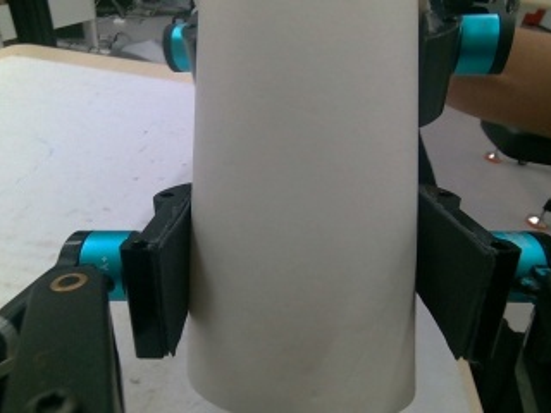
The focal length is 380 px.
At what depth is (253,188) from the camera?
0.251 feet

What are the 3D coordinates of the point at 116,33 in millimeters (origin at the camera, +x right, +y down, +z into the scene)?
(-1218, -1322, 2817)

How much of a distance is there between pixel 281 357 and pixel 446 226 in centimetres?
4.6

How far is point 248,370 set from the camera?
0.08 metres

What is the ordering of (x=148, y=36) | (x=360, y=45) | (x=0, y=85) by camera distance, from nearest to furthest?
(x=360, y=45)
(x=0, y=85)
(x=148, y=36)

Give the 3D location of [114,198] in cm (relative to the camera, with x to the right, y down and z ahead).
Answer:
(-11.7, -0.6, 26.9)

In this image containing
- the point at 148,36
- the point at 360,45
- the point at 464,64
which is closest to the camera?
the point at 360,45

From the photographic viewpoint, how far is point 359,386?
80 mm

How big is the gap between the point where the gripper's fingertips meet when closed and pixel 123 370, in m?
0.12

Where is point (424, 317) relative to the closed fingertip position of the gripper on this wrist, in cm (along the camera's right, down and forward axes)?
(7.8, 5.7, 10.3)

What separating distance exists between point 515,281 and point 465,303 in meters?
0.01

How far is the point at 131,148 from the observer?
328 millimetres

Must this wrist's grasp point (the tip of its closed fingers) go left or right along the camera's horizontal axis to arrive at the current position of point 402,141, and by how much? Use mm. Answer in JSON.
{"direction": "right", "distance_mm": 20}

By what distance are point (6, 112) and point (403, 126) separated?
40.5 cm

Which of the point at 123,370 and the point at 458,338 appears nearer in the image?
the point at 458,338

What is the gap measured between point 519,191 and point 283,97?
2131 millimetres

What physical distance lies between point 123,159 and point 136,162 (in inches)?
0.52

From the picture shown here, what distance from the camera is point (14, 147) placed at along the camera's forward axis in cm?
30.7

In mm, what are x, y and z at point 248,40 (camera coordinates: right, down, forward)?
(-5, -33, 73)

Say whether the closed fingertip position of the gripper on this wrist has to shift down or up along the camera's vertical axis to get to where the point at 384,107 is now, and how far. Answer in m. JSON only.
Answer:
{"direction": "up", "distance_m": 0.028}

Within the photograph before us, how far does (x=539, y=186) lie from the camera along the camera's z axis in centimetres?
190.8

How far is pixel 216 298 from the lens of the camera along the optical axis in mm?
83

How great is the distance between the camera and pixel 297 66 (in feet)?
0.24

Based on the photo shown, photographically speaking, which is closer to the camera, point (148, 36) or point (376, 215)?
point (376, 215)

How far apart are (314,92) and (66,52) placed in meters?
0.61

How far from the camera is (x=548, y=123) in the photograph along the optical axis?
297 millimetres

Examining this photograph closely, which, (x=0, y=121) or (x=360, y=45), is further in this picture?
(x=0, y=121)
